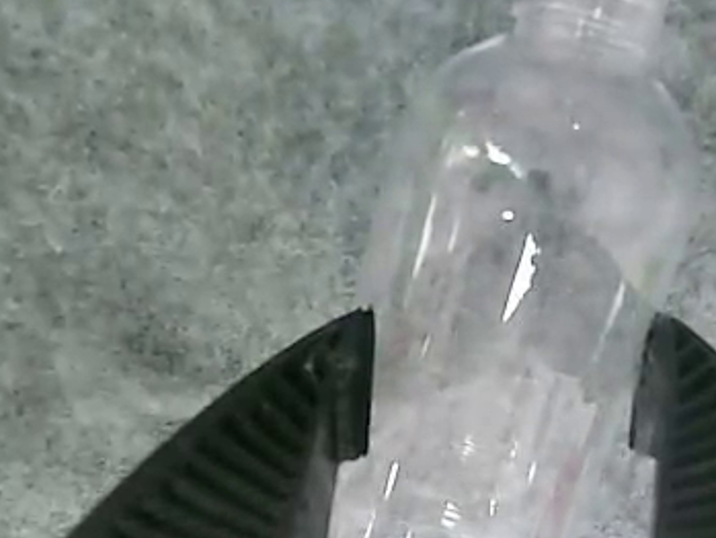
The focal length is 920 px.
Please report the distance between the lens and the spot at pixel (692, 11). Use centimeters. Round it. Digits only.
13
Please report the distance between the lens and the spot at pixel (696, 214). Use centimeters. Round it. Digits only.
15
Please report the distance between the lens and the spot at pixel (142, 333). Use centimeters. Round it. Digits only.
16
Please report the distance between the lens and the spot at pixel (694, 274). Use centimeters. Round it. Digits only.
15
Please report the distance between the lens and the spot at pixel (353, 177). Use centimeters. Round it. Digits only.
15
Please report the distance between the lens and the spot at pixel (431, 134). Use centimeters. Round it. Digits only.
14
